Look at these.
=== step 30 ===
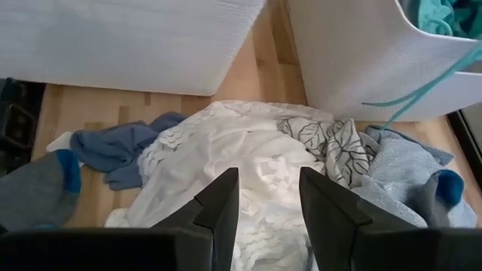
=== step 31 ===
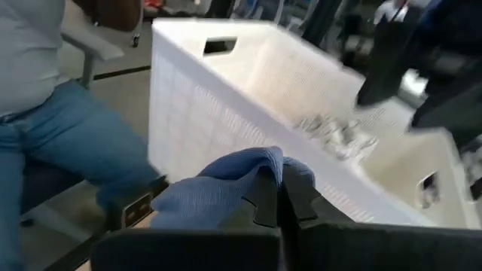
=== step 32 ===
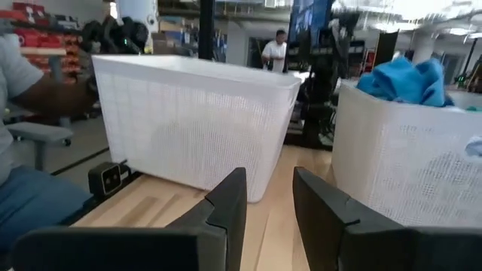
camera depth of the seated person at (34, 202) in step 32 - 70.3 cm
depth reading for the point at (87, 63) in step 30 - 28.4 cm
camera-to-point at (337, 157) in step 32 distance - 53.5 cm
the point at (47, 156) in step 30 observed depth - 28.3 cm
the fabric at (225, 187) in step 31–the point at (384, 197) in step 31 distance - 14.3 cm
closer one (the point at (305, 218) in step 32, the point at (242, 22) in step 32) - The point at (305, 218) in step 32
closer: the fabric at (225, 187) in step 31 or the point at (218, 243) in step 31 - The point at (218, 243) in step 31
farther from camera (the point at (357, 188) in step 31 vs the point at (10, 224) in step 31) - The point at (10, 224) in step 31
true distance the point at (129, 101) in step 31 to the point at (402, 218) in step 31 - 200.3 cm
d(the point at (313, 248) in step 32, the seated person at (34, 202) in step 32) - 90.2 cm
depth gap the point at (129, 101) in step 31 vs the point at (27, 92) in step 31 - 132.7 cm
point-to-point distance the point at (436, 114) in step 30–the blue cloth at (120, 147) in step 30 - 53.2 cm
